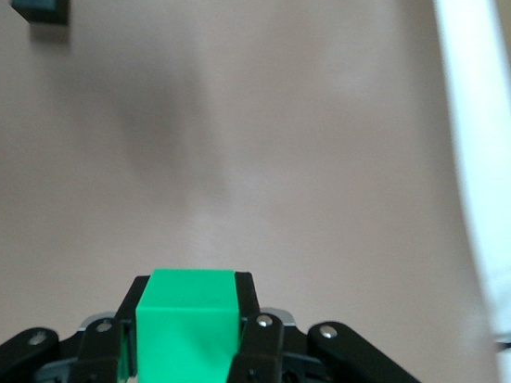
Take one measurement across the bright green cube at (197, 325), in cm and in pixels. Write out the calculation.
Real span ≈ 3.4 cm
Edge pixels: (136, 325), (238, 325)
Span in the image = 238 − 136 = 102 px
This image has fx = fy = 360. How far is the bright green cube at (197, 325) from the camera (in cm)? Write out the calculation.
Depth = focal length × real span ÷ span in the image = 360 × 3.4 ÷ 102 = 12.0 cm
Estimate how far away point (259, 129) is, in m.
0.339
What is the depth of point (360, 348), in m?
0.100
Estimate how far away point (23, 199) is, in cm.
31.8
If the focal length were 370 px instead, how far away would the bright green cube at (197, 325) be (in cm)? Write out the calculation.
Depth = focal length × real span ÷ span in the image = 370 × 3.4 ÷ 102 = 12.3 cm
